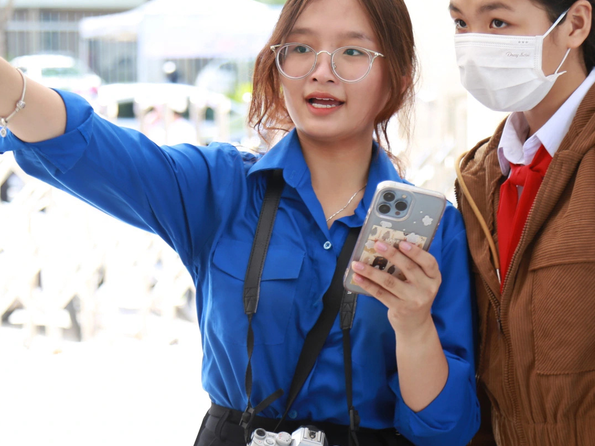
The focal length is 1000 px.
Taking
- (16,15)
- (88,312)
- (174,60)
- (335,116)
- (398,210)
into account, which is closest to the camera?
(398,210)

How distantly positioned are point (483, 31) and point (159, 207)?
2.18 ft

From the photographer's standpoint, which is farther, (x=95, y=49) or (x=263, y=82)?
(x=95, y=49)

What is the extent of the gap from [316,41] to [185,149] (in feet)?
1.05

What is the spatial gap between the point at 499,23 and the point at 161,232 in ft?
2.37

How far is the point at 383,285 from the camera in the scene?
1600 millimetres

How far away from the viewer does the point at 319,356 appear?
1.76 metres

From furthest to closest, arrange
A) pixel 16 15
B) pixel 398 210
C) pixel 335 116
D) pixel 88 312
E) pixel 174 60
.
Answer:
pixel 16 15, pixel 174 60, pixel 88 312, pixel 335 116, pixel 398 210

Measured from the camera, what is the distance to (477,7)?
1787 mm

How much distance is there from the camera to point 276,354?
5.82 feet

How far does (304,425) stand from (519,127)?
696 millimetres

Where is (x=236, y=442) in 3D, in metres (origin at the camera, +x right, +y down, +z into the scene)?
(-0.11, 0.39, 1.79)

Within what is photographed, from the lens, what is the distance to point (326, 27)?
6.06 feet

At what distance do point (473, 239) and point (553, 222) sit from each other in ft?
0.63

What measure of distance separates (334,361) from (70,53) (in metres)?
20.9

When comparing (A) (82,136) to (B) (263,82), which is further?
(B) (263,82)

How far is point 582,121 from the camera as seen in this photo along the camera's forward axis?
174cm

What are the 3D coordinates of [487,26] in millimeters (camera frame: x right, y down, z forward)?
(344, -356, 1799)

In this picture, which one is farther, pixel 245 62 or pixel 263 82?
pixel 245 62

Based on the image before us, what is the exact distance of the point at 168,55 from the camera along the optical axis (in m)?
9.29

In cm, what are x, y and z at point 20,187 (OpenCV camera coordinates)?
(-321, -42, 1172)

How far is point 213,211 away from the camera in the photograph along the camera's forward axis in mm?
1866

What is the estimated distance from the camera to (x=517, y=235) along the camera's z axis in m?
1.78
